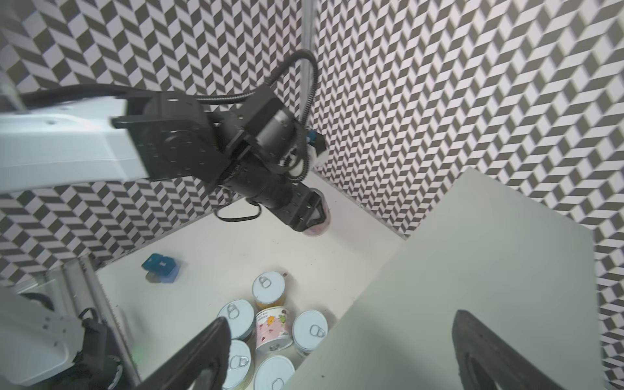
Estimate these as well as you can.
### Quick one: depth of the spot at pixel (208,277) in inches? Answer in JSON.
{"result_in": 22.2}

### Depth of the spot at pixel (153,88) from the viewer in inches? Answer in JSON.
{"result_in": 19.1}

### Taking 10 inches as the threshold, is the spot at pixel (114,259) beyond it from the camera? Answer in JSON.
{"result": true}

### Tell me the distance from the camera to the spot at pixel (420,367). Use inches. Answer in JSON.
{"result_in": 7.3}

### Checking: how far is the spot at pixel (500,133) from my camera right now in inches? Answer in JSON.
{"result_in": 18.2}

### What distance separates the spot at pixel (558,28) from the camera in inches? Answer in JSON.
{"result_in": 14.1}

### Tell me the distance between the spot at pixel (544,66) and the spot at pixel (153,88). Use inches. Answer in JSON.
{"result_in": 30.7}

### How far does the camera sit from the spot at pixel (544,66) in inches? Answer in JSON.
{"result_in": 15.1}

